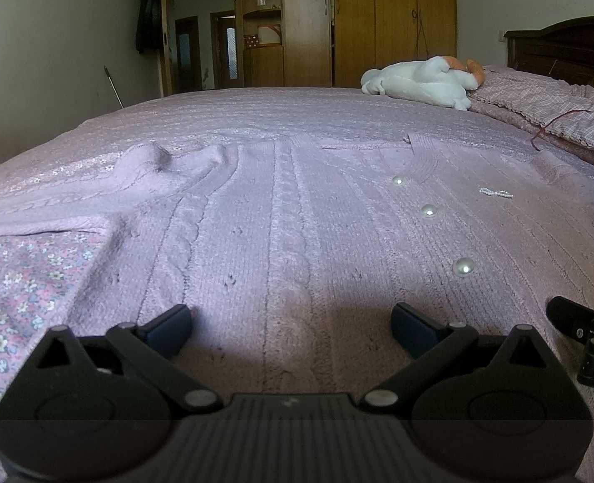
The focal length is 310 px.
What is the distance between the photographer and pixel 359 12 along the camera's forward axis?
84.97 inches

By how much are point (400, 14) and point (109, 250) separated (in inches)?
120.52

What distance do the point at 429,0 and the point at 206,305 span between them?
10.675ft

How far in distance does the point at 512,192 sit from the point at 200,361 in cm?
32.9

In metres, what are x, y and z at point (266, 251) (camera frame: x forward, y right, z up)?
(0.189, -0.019, -0.006)

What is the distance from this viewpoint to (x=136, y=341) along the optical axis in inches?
3.18

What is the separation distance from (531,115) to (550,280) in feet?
2.697

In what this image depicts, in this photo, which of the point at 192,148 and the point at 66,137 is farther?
the point at 66,137

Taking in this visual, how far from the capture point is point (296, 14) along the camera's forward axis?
2204mm

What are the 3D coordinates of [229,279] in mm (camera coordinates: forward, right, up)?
(169, -37, -21)

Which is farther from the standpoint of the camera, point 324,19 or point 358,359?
point 324,19

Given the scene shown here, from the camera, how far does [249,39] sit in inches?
101.40

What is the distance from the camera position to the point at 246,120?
55.5 centimetres

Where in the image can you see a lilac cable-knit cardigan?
[286, 210]

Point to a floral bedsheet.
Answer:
[3, 285]

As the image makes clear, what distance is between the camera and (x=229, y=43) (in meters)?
2.940

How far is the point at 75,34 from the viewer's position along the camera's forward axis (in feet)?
4.704

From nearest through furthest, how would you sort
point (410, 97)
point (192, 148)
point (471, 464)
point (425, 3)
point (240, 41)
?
1. point (471, 464)
2. point (192, 148)
3. point (410, 97)
4. point (425, 3)
5. point (240, 41)

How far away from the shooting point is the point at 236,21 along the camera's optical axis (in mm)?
2581
